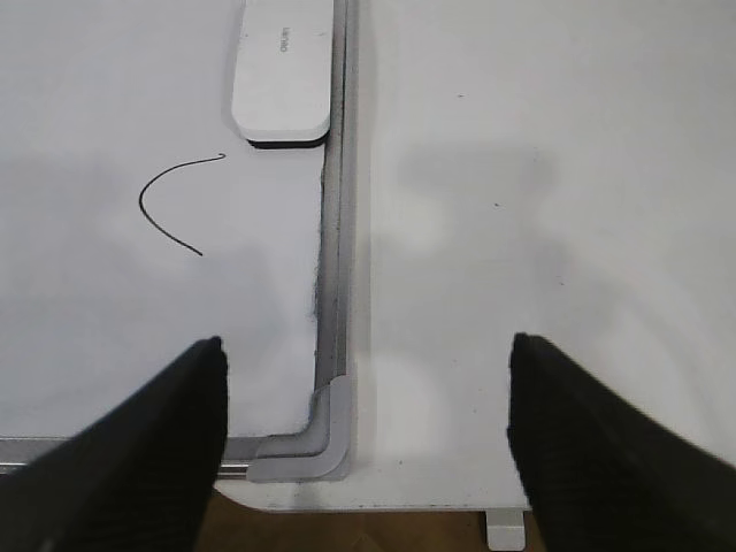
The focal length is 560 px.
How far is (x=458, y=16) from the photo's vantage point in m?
0.43

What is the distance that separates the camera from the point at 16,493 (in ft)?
0.22

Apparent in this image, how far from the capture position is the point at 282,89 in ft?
1.19

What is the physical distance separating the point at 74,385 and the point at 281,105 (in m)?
0.20

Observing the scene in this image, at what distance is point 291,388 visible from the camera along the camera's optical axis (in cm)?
27.3

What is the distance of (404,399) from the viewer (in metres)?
0.30

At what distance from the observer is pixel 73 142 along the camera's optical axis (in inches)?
14.81

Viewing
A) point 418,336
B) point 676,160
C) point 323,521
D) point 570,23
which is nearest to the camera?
point 323,521

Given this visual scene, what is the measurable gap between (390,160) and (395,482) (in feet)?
0.64

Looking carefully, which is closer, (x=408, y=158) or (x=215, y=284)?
(x=215, y=284)

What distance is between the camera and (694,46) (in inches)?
16.16

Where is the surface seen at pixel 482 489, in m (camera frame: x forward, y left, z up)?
(0.283, -0.056, -0.117)

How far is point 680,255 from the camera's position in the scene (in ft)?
1.11

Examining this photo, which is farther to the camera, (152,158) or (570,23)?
(570,23)

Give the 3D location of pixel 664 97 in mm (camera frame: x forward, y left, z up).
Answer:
(391, -201, 108)

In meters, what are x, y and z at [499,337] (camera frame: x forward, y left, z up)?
(0.318, -0.072, -0.046)

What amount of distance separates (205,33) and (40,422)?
0.929 ft

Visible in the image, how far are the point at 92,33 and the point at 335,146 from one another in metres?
0.21

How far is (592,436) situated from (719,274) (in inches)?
11.87

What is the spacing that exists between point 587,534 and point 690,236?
0.31 metres

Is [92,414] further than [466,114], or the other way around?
[466,114]

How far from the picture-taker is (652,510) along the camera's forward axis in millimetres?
69

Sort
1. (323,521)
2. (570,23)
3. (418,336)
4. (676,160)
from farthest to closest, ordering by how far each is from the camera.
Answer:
(570,23)
(676,160)
(418,336)
(323,521)
